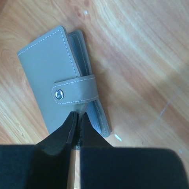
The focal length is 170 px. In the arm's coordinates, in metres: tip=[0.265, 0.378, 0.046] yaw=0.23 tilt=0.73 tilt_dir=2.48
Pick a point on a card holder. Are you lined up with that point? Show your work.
Card holder: pixel (45, 75)
Where the gripper would land if lowered vertically: (92, 106)
Error right in the picture ≈ -0.040 m
Error up in the picture ≈ 0.032 m
Picture right, in the arm's axes = (cos(yaw), sin(yaw)) = (cos(0.23), sin(0.23)) = (0.974, 0.228)
Picture up, in the arm's axes = (-sin(yaw), cos(yaw)) = (-0.228, 0.974)
Move = error right · picture right + error up · picture up = -0.040 · (0.974, 0.228) + 0.032 · (-0.228, 0.974) = (-0.046, 0.022) m
New position = tip + move = (0.265, 0.378) + (-0.046, 0.022) = (0.219, 0.400) m
Distance to move = √((-0.046)² + 0.022²) = 0.051 m
Lined up (within 0.02 m)? 0.051 ≥ 0.02, so no
